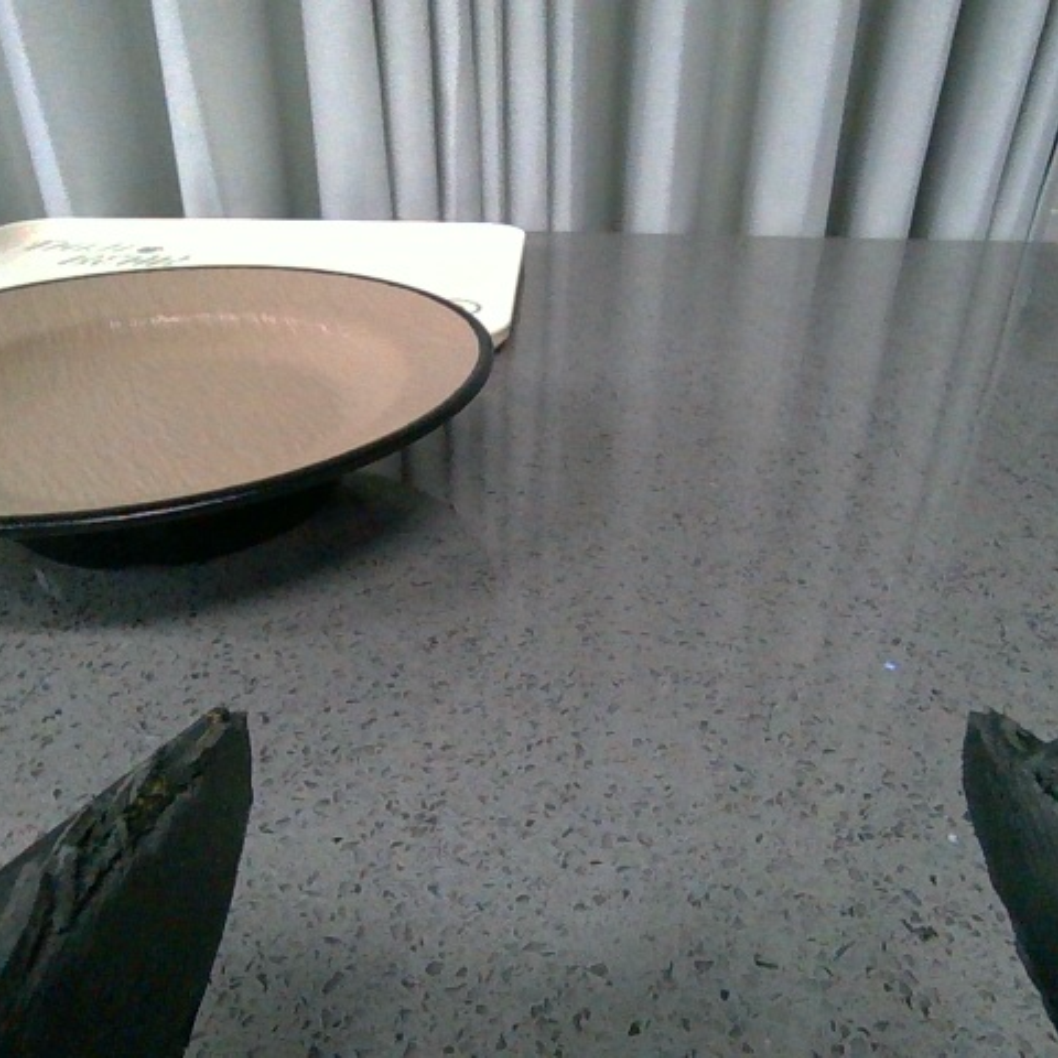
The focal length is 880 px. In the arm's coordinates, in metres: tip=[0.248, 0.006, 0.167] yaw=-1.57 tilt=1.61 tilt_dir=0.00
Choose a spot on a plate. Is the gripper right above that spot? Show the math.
Plate: pixel (122, 397)
Where the gripper would land: below the picture
Error right in the picture ≈ -0.159 m
Error up in the picture ≈ 0.242 m
Picture right, in the arm's axes = (cos(yaw), sin(yaw)) = (cos(-1.57), sin(-1.57)) = (0.001, -1.000)
Picture up, in the arm's axes = (-sin(yaw), cos(yaw)) = (1.000, 0.001)
Move = error right · picture right + error up · picture up = -0.159 · (0.001, -1.000) + 0.242 · (1.000, 0.001) = (0.242, 0.159) m
New position = tip + move = (0.248, 0.006) + (0.242, 0.159) = (0.490, 0.165) m
Distance to move = √(0.242² + 0.159²) = 0.290 m
Lined up (within 0.02 m)? 0.290 ≥ 0.02, so no
